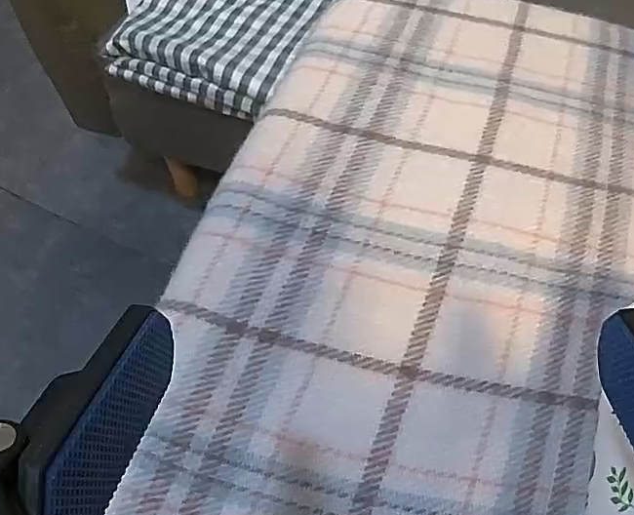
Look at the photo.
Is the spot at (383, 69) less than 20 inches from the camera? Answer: Yes.
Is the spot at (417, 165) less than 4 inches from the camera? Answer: No.
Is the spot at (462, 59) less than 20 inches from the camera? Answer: Yes.
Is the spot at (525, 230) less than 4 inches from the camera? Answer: No.
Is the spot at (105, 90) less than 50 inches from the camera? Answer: Yes.
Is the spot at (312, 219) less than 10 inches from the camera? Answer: Yes.
